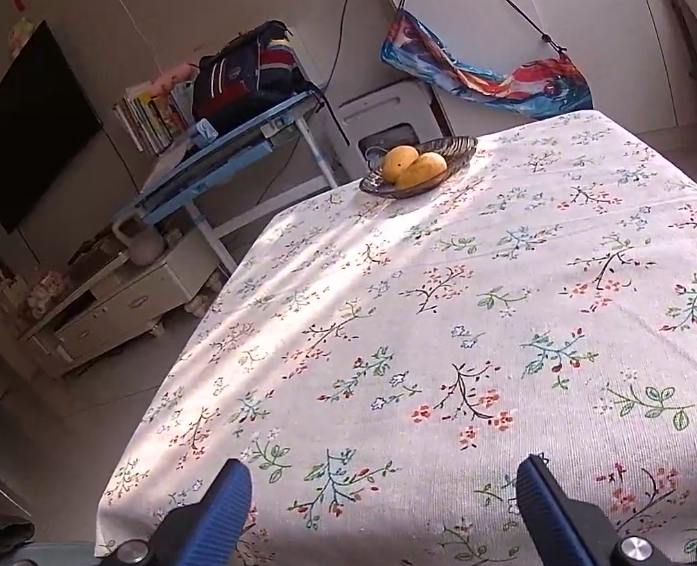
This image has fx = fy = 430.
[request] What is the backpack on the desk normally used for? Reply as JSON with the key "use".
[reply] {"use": "carrying books and belongings"}
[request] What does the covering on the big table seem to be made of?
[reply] Woven fabric
[request] How far away does the floral cloth at <489, 322> sit from the point where this was shot? Reply in plain English.
[reply] Close to 23.7 cm.
[request] In this picture, how far from the camera is the blue desk at <232, 169>? Reply in plain English.
[reply] I'd estimate 124.6 cm.
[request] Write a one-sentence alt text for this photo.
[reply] A table with a flowery cloth and a dish of yellow fruit stands in a sunlit room, with a desk and shelves behind it.
[request] Of pixel <659, 281> and pixel <414, 65>, which sits deeper in the scene? Reply in plain English.
[reply] Looks like pixel <414, 65>.
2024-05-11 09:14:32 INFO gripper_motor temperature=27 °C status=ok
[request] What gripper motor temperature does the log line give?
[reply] The log line gives a gripper motor temperature of 27 °C.
